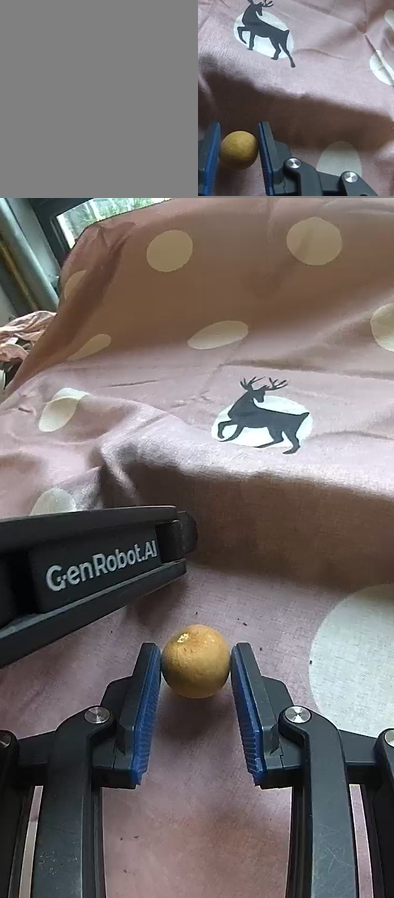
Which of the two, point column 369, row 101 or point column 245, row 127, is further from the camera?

Point column 369, row 101

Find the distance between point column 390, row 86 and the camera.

24.3 centimetres

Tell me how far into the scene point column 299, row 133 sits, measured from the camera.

15.9 centimetres

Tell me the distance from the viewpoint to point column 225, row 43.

12.6 centimetres

